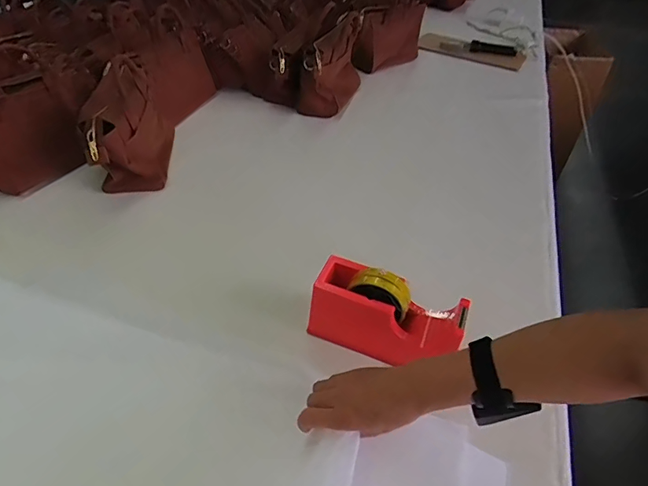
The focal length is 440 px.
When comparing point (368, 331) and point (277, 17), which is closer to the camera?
point (368, 331)

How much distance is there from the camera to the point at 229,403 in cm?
60.1

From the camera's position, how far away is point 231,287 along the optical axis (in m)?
0.680

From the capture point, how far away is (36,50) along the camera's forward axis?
1.034 meters

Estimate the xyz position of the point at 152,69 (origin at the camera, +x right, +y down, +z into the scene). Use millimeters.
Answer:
(-441, -447, 1144)

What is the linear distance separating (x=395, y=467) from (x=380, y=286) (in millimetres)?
209

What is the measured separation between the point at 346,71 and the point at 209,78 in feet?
1.280

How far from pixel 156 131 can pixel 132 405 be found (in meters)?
0.594

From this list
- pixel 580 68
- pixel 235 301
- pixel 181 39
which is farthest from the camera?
pixel 580 68

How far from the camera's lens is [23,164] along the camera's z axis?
84.9cm

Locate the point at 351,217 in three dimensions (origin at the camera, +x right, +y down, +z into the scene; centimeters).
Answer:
(8.4, -7.9, 137.0)

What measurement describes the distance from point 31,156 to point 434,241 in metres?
0.966

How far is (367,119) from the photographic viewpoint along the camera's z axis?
49.29 inches

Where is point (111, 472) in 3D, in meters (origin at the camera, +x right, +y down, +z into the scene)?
(-0.273, 0.294, 0.568)

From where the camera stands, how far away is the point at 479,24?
2296 millimetres

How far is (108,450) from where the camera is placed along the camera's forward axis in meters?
0.581

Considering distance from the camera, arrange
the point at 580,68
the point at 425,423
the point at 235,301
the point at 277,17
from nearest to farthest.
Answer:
the point at 425,423 < the point at 235,301 < the point at 277,17 < the point at 580,68

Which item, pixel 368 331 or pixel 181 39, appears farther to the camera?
pixel 181 39

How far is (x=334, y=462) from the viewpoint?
480 millimetres

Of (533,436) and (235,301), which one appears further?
(235,301)

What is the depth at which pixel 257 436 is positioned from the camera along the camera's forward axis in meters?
0.561

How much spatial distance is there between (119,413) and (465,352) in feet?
1.540

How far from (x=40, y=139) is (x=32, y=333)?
0.453 metres
